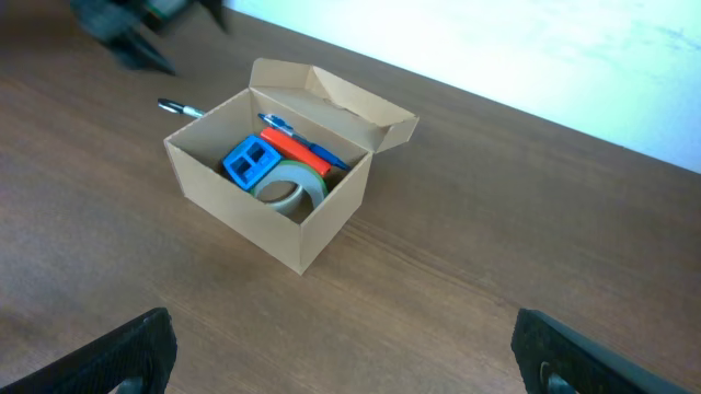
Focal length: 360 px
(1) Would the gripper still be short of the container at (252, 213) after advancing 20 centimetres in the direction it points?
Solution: yes
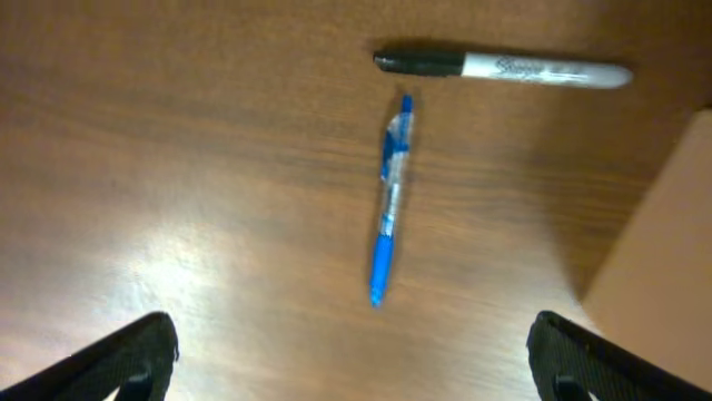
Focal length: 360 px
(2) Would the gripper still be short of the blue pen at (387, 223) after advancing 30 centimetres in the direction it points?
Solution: no
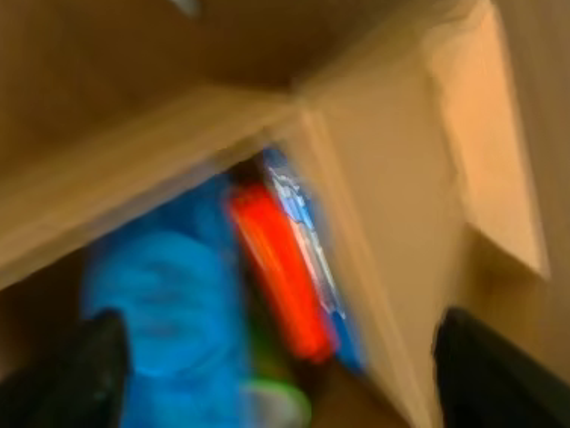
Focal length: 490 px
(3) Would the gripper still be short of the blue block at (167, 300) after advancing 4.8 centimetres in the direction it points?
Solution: yes
